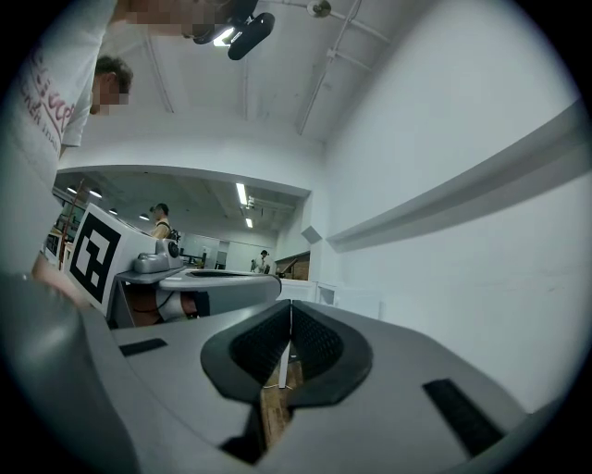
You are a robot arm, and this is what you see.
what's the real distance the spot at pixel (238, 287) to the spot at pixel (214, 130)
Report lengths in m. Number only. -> 2.60
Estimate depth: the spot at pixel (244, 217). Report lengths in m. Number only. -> 5.13
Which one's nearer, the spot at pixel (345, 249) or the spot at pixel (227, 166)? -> spot at pixel (345, 249)
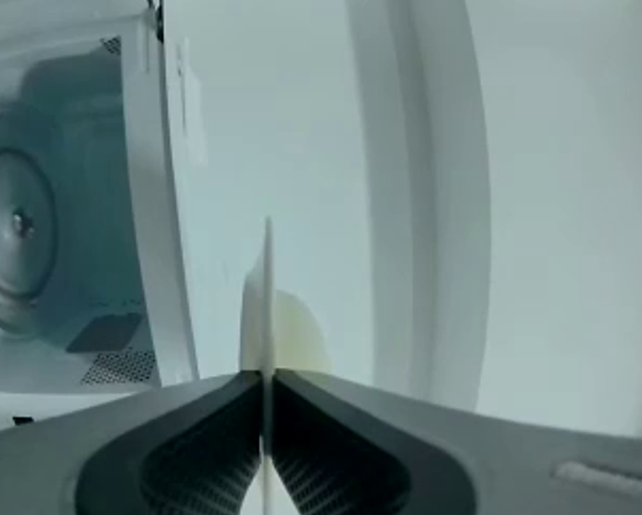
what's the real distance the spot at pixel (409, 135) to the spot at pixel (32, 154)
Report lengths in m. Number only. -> 0.66
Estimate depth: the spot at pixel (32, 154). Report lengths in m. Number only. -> 0.29
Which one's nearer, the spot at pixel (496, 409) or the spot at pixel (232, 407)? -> spot at pixel (232, 407)
